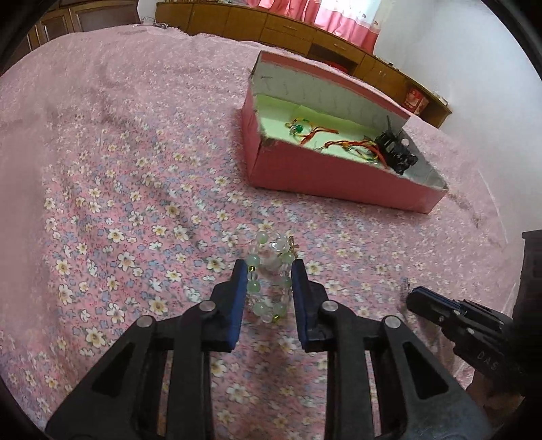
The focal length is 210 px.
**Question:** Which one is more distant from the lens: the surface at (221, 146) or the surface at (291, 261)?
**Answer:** the surface at (221, 146)

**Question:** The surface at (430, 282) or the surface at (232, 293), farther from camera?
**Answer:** the surface at (430, 282)

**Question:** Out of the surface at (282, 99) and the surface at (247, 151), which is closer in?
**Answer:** the surface at (247, 151)

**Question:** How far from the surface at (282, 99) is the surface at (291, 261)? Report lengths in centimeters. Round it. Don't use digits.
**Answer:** twenty-four centimetres

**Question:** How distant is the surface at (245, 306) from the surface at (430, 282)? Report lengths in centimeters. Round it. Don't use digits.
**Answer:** twenty centimetres

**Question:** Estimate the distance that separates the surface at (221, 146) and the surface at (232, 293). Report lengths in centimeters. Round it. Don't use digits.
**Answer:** fourteen centimetres

